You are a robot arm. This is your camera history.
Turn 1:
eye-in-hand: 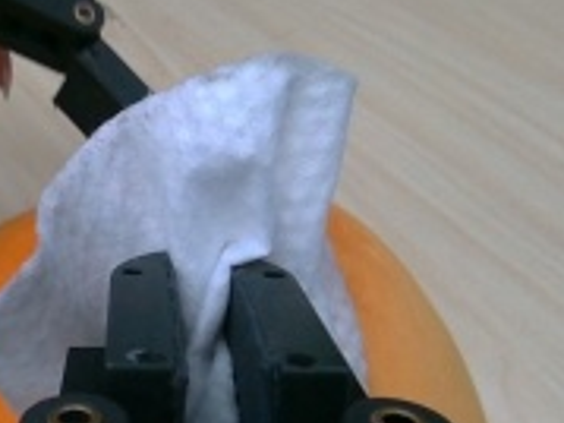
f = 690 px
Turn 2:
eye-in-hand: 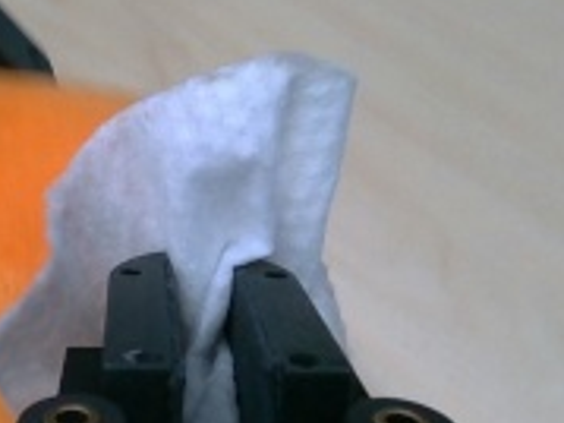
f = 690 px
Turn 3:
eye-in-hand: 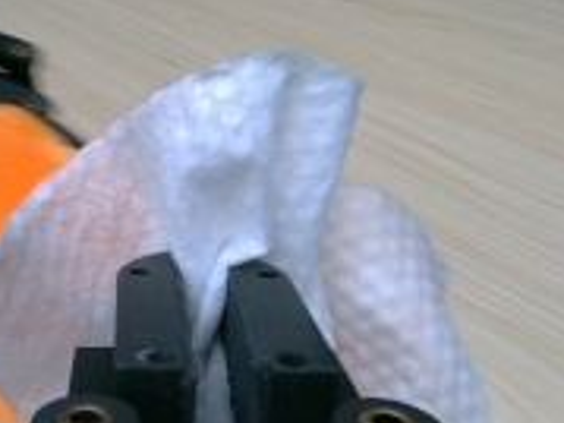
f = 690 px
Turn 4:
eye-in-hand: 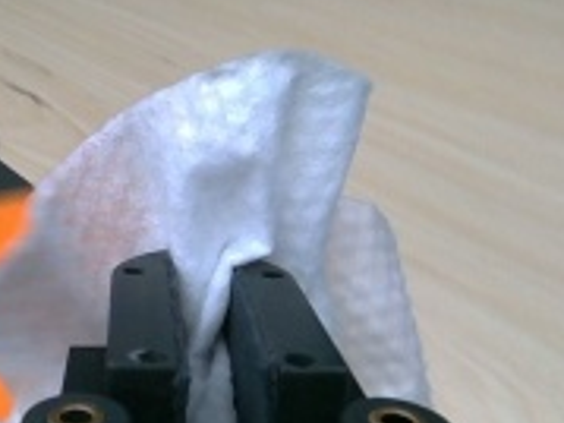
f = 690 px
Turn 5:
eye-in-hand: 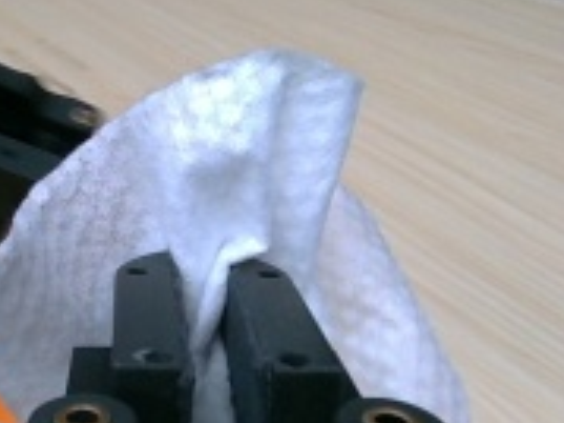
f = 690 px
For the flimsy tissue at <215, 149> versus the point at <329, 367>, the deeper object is the flimsy tissue at <215, 149>.
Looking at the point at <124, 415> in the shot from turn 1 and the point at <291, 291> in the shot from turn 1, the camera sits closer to the point at <124, 415> in the shot from turn 1.
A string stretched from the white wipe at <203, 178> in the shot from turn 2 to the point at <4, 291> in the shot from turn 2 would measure 3.5 centimeters.
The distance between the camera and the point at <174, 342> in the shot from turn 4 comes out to 7.7 centimeters.
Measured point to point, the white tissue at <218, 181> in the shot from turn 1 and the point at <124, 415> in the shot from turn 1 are 4.5 centimeters apart.
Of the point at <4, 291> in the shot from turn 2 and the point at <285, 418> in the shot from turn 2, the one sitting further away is the point at <4, 291> in the shot from turn 2.
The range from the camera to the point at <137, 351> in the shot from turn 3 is 7.4 centimeters.
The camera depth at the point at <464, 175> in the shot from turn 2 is 25.4 centimeters.
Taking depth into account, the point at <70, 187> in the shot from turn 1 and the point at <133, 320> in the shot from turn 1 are 3.4 centimeters apart.
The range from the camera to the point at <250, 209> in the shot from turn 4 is 11.1 centimeters.
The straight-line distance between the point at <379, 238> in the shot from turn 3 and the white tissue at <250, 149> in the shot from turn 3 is 3.2 centimeters.
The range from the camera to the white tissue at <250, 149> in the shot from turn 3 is 11.0 centimeters.
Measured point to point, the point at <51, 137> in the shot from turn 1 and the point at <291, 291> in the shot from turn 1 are 25.0 centimeters apart.
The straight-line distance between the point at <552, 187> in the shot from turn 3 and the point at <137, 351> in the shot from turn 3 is 30.6 centimeters.
